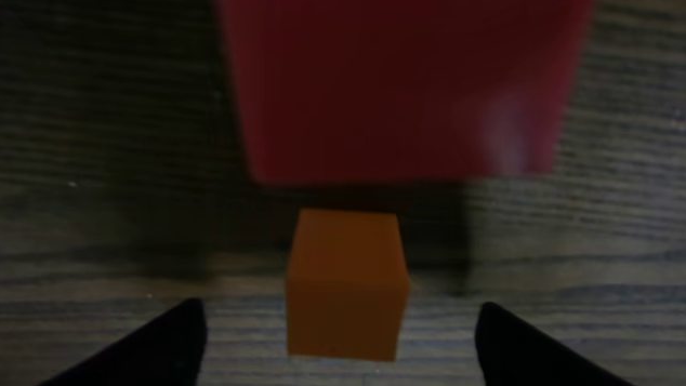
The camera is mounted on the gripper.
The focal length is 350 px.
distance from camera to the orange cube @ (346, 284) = 2.8 inches
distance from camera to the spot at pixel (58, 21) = 2.9 inches
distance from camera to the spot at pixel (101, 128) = 3.3 inches
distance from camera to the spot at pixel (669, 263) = 4.0 inches
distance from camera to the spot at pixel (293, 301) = 2.9 inches
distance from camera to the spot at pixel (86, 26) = 2.9 inches
